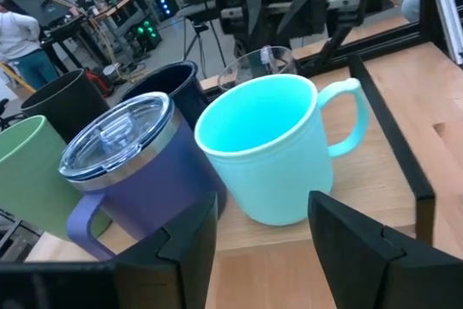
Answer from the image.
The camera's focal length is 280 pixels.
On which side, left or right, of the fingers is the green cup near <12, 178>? left
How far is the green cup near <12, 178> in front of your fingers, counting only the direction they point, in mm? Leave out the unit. 105
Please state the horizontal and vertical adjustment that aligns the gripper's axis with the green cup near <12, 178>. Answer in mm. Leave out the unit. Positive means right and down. -194, 37
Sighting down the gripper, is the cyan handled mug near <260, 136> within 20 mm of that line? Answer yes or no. yes
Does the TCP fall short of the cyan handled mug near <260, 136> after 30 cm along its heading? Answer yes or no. no
